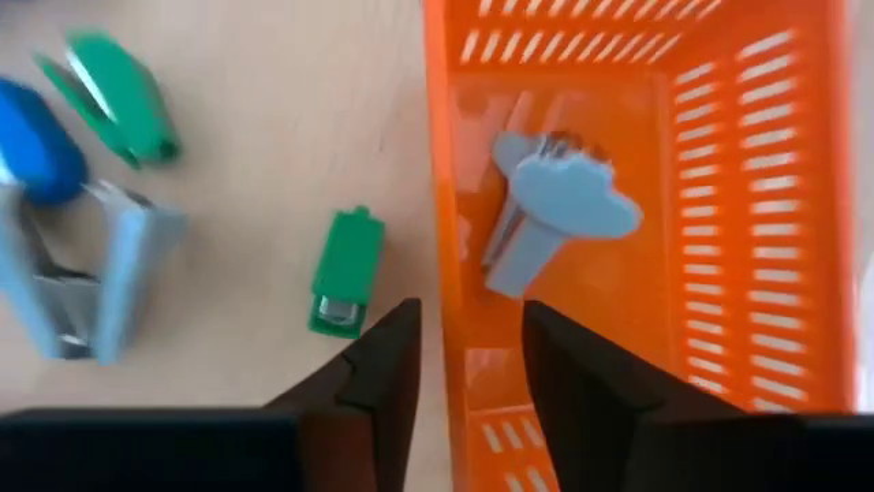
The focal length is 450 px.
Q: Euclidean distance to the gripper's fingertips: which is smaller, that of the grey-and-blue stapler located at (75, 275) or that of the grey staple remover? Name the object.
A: grey staple remover
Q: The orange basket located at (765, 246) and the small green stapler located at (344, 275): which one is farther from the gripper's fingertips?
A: orange basket
